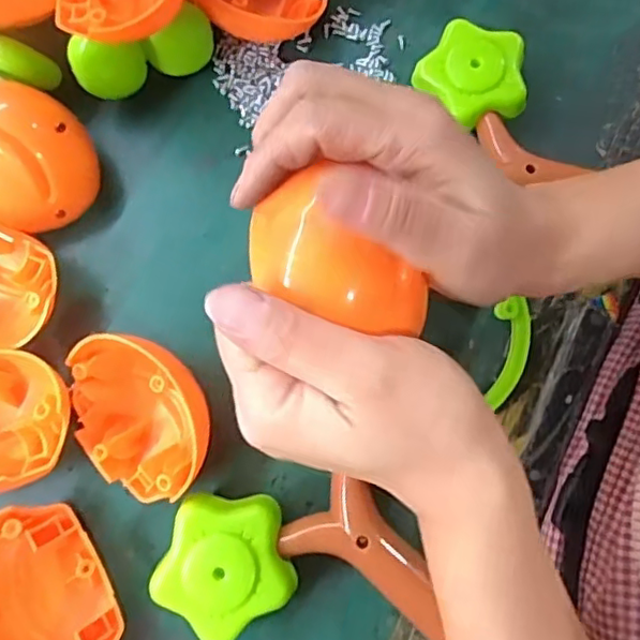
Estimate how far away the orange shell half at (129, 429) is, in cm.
34.4
